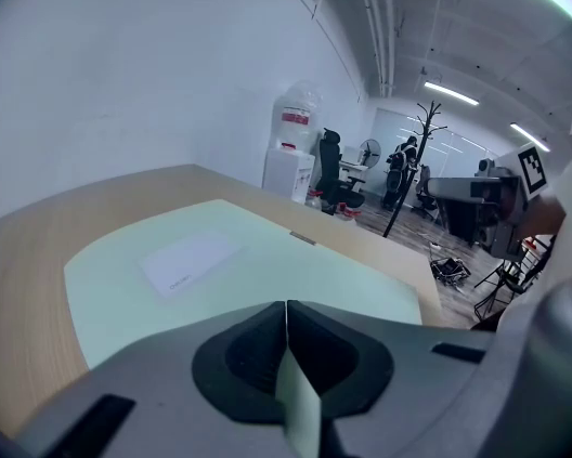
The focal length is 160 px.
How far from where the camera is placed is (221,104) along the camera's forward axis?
67.3cm

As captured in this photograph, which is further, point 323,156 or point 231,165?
point 323,156

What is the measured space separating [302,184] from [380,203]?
332.8cm

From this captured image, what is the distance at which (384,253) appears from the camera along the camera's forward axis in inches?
13.15

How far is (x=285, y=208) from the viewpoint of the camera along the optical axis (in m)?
0.450

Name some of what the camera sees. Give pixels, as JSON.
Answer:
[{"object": "white label", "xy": [190, 260]}]

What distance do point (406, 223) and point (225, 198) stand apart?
11.026 ft

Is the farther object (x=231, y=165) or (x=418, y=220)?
(x=418, y=220)

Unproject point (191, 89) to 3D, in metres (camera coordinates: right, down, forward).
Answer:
(-0.419, -0.612, 0.510)

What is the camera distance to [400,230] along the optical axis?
2415 millimetres

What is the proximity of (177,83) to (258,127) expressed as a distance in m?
0.589

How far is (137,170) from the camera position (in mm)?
496

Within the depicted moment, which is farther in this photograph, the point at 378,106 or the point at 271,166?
the point at 378,106

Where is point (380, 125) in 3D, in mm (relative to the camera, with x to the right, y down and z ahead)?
(2456, -2629, 3377)

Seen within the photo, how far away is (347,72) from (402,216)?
9.431 feet

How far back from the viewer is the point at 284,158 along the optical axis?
1.100 metres

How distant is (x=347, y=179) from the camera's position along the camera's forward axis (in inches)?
95.09

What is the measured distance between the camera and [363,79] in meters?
2.331
